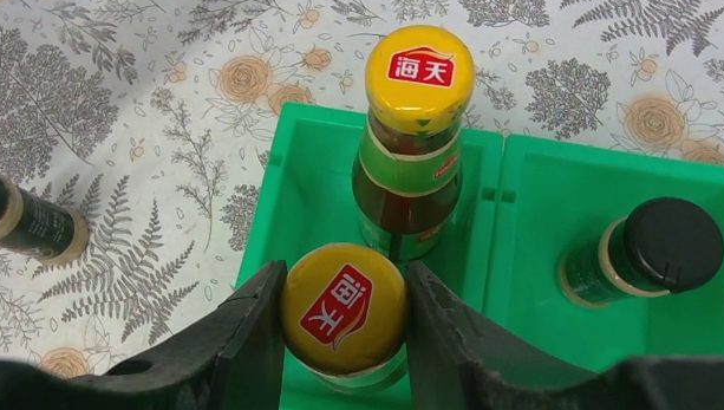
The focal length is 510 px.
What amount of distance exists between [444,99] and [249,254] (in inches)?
5.69

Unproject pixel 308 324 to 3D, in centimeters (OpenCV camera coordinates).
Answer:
(-1.3, 2.9, 12.2)

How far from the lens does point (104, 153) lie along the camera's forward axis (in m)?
0.363

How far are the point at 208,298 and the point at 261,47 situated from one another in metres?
0.188

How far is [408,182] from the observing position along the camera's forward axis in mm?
196

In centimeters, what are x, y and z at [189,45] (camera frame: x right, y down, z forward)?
(-13.2, -12.1, 38.5)

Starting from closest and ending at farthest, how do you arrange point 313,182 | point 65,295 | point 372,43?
point 313,182, point 65,295, point 372,43

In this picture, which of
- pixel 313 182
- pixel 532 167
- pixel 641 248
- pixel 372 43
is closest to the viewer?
pixel 641 248

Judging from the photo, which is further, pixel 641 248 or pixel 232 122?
pixel 232 122

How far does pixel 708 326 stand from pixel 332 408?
0.194 m

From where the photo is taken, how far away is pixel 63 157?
36.3cm

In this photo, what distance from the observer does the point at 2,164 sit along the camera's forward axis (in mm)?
364

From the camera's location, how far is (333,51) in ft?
1.239

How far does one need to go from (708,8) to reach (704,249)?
0.249m

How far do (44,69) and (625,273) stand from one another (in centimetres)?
41.9

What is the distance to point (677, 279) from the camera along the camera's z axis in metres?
0.214

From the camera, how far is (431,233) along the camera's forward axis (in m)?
0.248

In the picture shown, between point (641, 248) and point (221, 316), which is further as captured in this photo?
point (641, 248)

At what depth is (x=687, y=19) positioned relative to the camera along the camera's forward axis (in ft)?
1.218

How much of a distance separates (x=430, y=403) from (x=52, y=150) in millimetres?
369

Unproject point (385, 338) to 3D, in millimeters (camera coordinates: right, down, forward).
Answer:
(6, 32, 123)

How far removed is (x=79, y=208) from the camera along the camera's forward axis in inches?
13.82

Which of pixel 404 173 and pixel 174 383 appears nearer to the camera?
pixel 174 383
